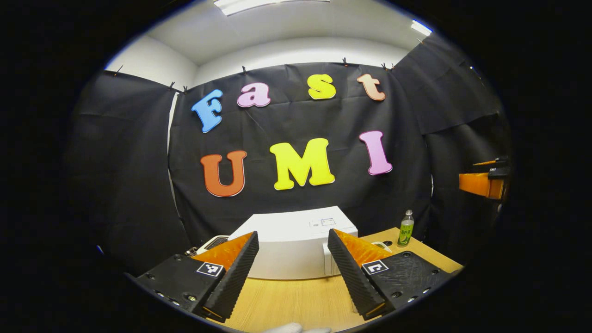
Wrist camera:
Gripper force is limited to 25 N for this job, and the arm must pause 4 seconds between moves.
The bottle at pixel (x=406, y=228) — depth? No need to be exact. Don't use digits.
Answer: Four hundred thirty-three millimetres.
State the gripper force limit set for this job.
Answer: The gripper force limit is 25 N.
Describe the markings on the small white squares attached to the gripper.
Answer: They have black-and-white blocky patterns like printed tracking tags.
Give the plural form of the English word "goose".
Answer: The plural of "goose" is "geese".
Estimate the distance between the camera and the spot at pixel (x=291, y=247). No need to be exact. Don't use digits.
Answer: Three hundred seventy-one millimetres.
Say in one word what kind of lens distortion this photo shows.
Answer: Fisheye
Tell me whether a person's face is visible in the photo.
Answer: No, no face is visible.
